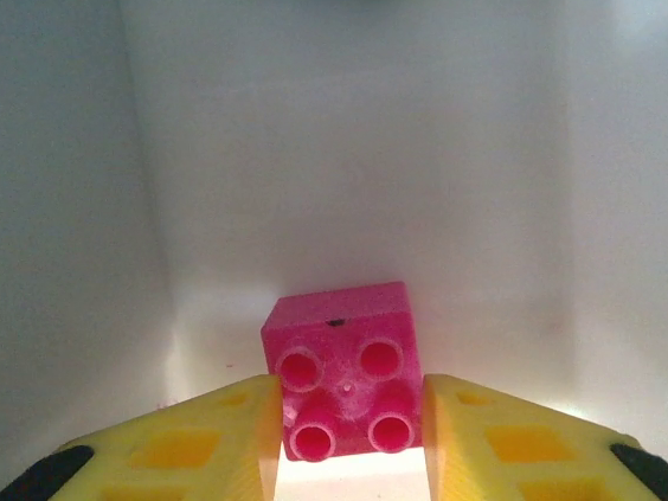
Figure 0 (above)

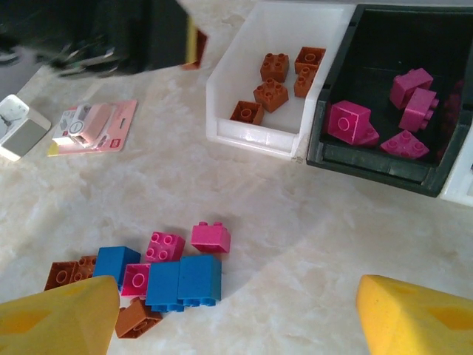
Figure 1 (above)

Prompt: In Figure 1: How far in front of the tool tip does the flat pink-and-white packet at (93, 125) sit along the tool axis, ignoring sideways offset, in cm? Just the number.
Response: 35

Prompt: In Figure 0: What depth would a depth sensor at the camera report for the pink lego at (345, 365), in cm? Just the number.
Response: 9

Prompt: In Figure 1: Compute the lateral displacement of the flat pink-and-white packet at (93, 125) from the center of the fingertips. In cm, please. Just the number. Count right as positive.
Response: -21

